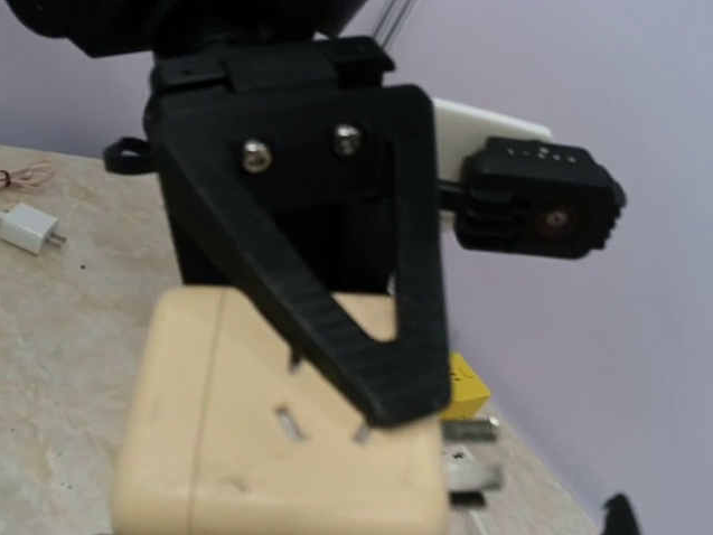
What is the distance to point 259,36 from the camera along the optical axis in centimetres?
19.9

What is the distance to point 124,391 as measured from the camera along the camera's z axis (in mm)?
427

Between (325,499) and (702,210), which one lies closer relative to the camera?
(325,499)

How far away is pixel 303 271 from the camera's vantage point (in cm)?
10.7

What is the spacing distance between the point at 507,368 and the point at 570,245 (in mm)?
548

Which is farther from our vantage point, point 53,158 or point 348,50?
point 53,158

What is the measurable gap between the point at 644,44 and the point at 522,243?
0.549 meters

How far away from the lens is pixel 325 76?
132 mm

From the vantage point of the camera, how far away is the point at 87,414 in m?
0.391

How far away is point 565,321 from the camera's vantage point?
2.154 ft

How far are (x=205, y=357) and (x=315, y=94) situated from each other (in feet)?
0.208

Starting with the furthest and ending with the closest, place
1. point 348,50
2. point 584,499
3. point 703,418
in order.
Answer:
point 584,499 → point 703,418 → point 348,50

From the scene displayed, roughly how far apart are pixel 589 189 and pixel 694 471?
1.716 ft

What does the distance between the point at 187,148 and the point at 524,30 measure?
2.323ft

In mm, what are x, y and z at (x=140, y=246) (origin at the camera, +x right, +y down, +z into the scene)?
(-234, -22, 596)

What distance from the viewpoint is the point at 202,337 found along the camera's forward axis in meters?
0.106

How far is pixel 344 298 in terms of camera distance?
115 mm

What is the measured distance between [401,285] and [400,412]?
0.025 metres

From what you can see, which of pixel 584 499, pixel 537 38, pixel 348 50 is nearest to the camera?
pixel 348 50

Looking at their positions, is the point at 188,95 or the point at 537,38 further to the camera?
the point at 537,38

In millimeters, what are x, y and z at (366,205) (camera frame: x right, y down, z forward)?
(3, -18, 163)

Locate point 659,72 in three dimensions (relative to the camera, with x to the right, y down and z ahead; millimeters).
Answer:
(343, -221, 583)

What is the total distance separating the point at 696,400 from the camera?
1.781ft
